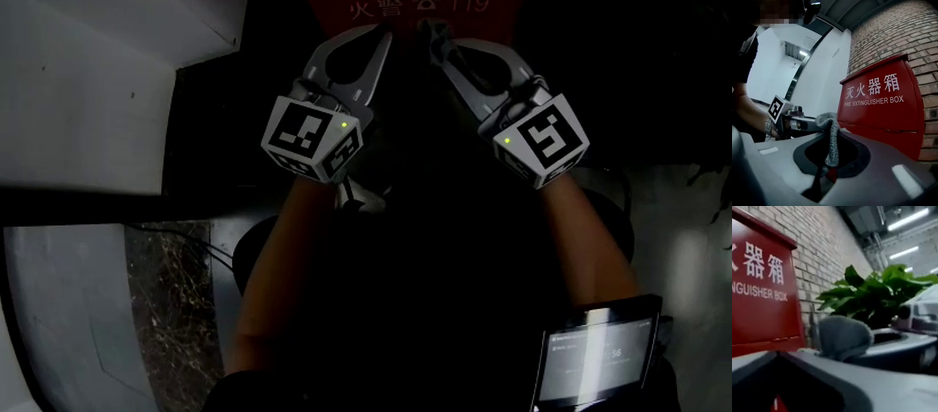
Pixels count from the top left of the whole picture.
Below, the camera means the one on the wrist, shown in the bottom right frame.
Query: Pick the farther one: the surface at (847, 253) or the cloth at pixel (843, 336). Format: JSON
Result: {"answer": "surface at (847, 253)"}
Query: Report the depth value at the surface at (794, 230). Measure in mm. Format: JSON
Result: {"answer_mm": 796}
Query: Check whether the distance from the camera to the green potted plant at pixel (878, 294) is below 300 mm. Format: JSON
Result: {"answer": false}
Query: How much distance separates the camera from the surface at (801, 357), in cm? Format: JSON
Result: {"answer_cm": 10.4}
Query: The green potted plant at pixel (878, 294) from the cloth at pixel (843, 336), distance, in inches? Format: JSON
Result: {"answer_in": 17.7}
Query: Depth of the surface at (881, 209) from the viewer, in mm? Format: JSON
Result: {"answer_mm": 2954}
